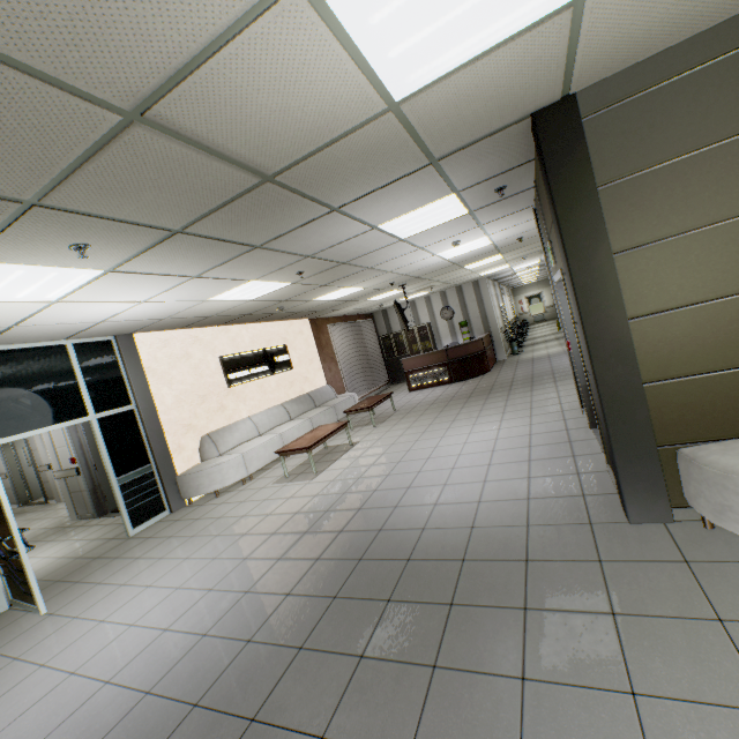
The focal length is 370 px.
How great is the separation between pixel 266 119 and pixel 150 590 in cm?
468

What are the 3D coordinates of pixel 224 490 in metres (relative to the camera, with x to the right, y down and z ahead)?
(-2.81, 2.34, 7.16)

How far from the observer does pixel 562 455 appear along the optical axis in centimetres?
456

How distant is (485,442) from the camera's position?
227 inches

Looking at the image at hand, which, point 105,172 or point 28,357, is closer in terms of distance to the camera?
point 105,172

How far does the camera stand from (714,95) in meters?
2.38

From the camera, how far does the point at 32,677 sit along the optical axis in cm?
313

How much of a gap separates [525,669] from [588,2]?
11.4 feet

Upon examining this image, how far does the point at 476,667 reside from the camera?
2.12 meters

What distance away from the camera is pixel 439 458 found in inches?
221

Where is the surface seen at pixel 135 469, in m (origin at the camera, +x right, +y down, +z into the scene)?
(-3.98, 1.70, 6.30)

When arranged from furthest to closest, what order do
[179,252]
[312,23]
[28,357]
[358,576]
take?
[28,357] → [179,252] → [358,576] → [312,23]

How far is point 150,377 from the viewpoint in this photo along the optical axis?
6.81 m

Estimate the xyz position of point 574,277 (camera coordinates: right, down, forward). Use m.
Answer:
(1.58, -0.71, 2.84)

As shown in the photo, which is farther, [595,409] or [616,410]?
[595,409]

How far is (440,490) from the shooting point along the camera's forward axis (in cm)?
454

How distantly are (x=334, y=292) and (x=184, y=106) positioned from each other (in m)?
6.50

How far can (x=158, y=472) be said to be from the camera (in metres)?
6.58

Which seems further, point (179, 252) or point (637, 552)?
point (179, 252)

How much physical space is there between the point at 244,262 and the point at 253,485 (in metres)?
4.33

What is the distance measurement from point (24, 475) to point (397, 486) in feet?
43.6

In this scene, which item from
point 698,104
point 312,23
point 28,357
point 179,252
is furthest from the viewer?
point 28,357

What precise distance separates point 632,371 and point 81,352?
24.1 ft
